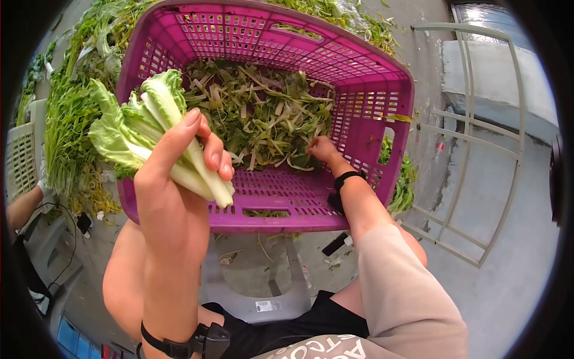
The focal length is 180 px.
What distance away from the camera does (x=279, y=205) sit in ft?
1.454

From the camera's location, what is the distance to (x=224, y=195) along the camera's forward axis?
147 millimetres

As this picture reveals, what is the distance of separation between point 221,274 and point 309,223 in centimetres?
35.9

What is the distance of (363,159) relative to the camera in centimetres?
52.1

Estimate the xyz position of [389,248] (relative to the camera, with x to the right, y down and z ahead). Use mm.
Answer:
(156, 101, 228)

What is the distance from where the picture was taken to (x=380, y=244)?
0.812 ft

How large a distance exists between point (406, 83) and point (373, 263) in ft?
1.362

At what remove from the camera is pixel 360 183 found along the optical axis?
380mm

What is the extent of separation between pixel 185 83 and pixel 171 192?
1.803ft

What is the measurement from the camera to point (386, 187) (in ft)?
1.395

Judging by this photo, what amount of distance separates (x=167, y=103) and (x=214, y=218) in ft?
0.847

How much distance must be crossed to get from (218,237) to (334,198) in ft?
1.764

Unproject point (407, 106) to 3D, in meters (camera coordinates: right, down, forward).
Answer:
(0.306, -0.184, 0.354)

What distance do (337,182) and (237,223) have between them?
253 millimetres

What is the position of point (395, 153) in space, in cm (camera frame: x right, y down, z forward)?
(28.0, -6.9, 40.1)

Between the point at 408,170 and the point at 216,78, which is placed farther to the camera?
the point at 408,170

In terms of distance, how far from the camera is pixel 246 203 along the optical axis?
424mm

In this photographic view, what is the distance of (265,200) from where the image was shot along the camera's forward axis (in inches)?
17.94

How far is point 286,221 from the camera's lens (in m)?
0.371
